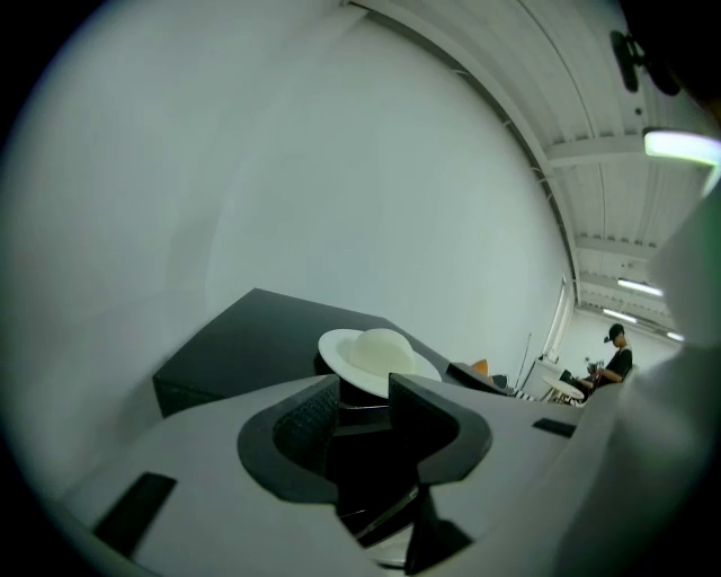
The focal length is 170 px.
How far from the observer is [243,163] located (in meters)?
0.387

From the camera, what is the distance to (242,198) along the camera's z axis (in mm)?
413

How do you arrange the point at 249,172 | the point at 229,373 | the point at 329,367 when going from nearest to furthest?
the point at 229,373 → the point at 329,367 → the point at 249,172

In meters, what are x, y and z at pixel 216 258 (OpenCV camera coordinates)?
(-0.438, -0.093, 0.411)

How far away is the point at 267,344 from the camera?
0.170 metres

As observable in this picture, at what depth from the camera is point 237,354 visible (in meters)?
0.132

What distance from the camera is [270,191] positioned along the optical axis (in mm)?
444

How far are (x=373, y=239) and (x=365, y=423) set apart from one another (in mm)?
573

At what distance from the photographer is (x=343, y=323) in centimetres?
32.5

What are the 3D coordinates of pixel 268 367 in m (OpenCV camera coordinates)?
(-0.085, 0.071, 0.133)

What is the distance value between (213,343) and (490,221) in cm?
126.9

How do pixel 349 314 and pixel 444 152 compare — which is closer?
pixel 349 314

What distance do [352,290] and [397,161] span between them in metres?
0.553

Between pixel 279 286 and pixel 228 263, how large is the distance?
0.580ft

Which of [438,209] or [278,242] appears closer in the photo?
[278,242]

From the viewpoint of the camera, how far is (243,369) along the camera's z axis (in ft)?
0.387

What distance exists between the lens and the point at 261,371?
0.411ft

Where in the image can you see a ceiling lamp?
(682, 145)
